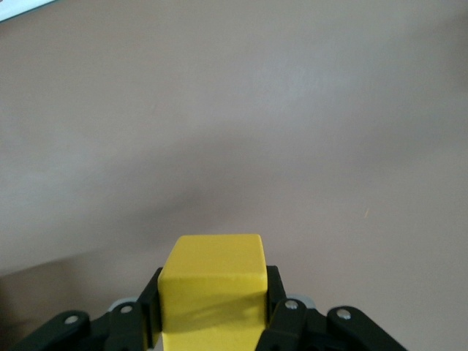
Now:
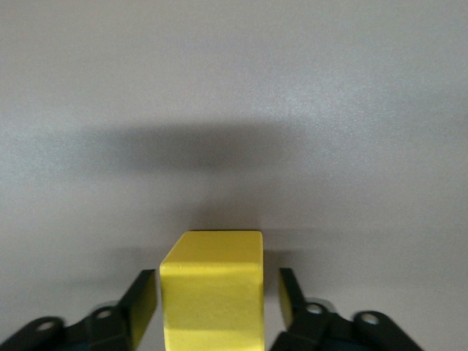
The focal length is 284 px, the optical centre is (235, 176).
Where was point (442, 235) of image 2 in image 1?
[391, 94]
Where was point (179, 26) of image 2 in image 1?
[269, 36]
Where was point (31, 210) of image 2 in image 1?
[219, 128]
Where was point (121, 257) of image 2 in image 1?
[262, 138]
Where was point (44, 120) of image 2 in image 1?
[219, 88]
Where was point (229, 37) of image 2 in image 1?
[290, 36]
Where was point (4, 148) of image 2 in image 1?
[204, 104]
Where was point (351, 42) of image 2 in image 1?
[338, 26]
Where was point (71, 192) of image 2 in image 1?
[236, 116]
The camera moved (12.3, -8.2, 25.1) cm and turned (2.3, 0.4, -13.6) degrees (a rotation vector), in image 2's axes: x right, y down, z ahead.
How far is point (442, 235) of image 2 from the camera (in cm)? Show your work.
Match in image 1: (391, 94)
Lens distortion: small
Corrected for the turn = (391, 94) rotated by (-2.3, -0.4, 13.6) degrees = (401, 144)
Disparity in y = 144 - 235 = -91 px
Pixels from centre = 144 - 176 = -32 px
Depth = (focal length * move down - pixels from centre * move ahead) / disparity = (284 * (-8.2) - (-32) * 25.1) / (-91) = (-2328.8 - (-803.2)) / (-91) = -1525.6 / (-91) = 16.8 cm
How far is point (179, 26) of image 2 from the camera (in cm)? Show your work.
Match in image 1: (269, 36)
Lens distortion: small
Corrected for the turn = (269, 36) rotated by (-2.3, -0.4, 13.6) degrees = (296, 61)
Disparity in x = 296 - 179 = 117 px
Pixels from centre = 296 - 235 = 61 px
Depth = (focal length * move right - pixels from centre * move ahead) / disparity = (284 * 12.3 - 61 * 25.1) / 117 = (3493.2 - 1531.1) / 117 = 1962.1 / 117 = 16.8 cm
